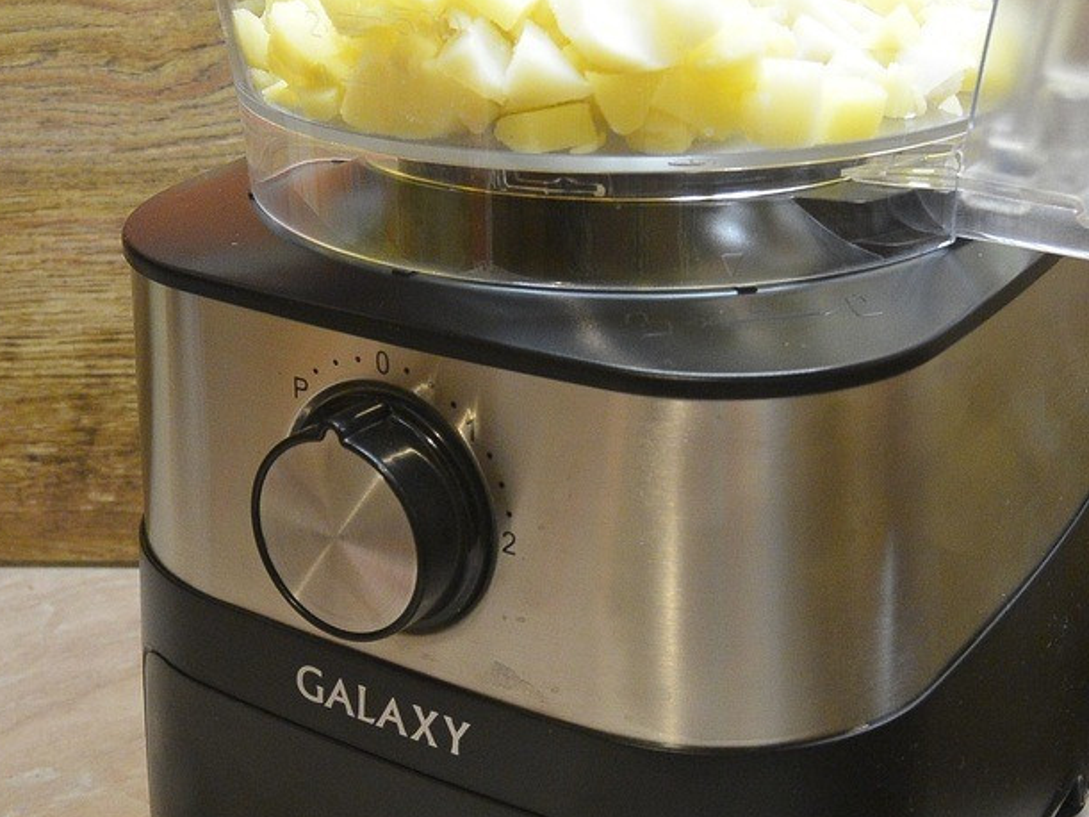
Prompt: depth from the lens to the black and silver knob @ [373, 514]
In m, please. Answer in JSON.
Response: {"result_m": 0.551}

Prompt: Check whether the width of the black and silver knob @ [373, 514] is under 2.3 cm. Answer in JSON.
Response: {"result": false}

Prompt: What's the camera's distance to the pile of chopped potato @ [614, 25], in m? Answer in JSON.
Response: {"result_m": 0.525}

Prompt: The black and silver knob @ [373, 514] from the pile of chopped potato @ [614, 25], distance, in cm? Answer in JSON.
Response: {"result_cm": 11.0}

